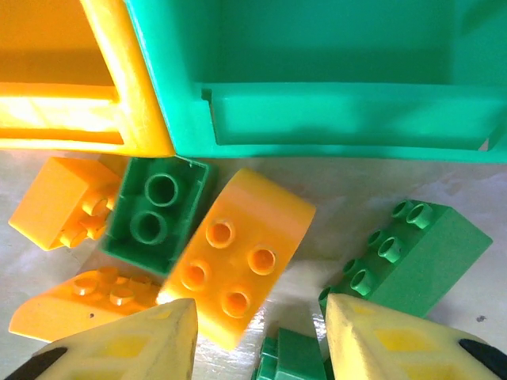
**Ranked by vertical place in the image, with rank 1 nearest the top edge, which of the curved orange lego at pixel [238, 253] or the green lego at pixel [289, 356] has the higher-numbered rank?
a. the green lego
b. the curved orange lego**
a

**Suppose the picture is rotated 270 degrees clockwise. Is the orange bin at pixel [120, 95] then in the top or bottom half?
a. top
b. bottom**
b

